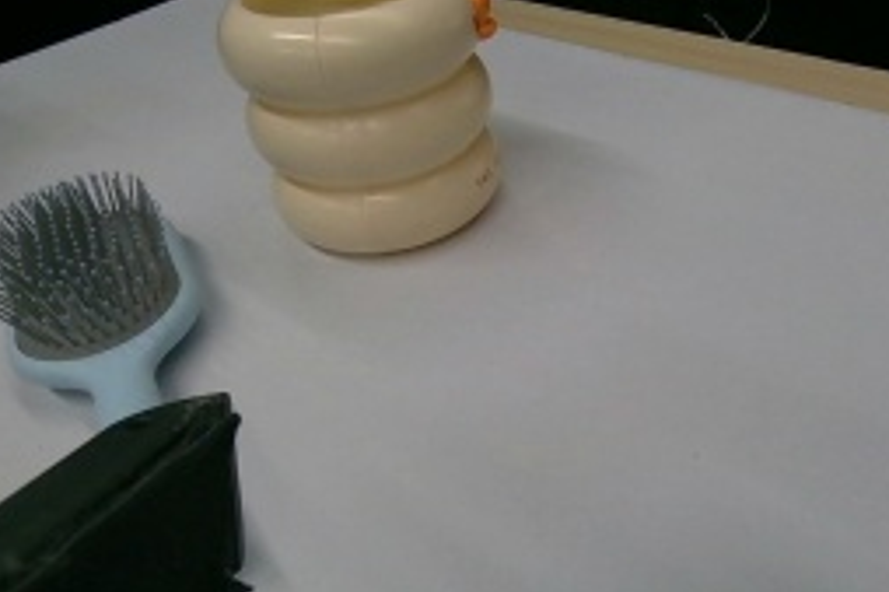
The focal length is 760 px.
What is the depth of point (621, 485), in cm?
22.6
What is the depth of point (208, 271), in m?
0.334
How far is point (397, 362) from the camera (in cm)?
27.7
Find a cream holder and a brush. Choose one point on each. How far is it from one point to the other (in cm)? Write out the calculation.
Cream holder: pixel (348, 36), depth ~ 26.6 cm
Brush: pixel (89, 281), depth ~ 28.9 cm
Offset in the image plane ~ 13.4 cm
Depth offset = 28.9 - 26.6 = 2.3 cm
Distance = sqrt(offset in the image plane**2 + depth offset**2) = sqrt(13.4**2 + 2.3**2) = 13.6 cm
